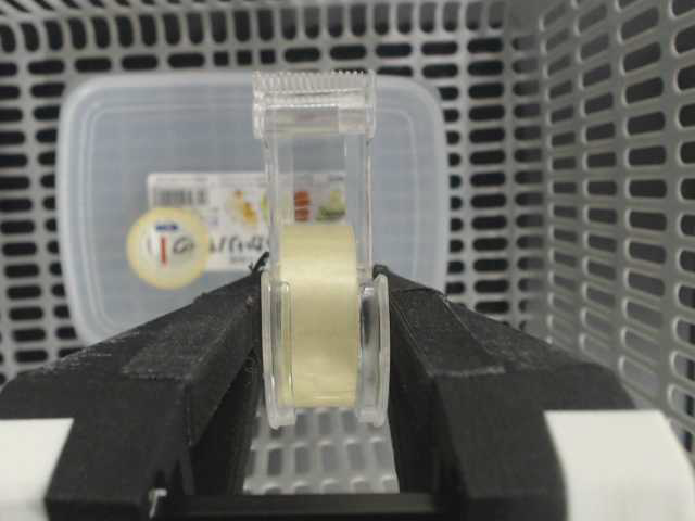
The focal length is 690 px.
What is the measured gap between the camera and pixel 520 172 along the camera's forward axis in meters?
0.462

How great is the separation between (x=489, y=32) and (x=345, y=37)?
0.093 meters

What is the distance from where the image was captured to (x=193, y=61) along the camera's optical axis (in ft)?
1.453

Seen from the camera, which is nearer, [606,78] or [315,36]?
[606,78]

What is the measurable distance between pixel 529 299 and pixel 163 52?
289 mm

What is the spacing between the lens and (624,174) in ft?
1.170

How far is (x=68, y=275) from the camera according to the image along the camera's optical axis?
1.229ft

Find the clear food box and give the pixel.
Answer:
(121,163)

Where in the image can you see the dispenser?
[323,250]

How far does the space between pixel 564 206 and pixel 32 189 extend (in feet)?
1.107

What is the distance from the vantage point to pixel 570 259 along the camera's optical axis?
1.398ft

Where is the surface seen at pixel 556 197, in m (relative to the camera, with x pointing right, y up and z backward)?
(0.139, 0.037, -0.433)

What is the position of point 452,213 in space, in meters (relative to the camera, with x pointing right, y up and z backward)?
(0.078, 0.028, -0.459)

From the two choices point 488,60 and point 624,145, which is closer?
point 624,145

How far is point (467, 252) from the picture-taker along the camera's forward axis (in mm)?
462

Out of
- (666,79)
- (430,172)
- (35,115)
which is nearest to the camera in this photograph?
(666,79)

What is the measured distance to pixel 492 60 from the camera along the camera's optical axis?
1.484ft

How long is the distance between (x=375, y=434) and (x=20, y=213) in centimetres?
26.7

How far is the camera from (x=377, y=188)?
37.8 cm
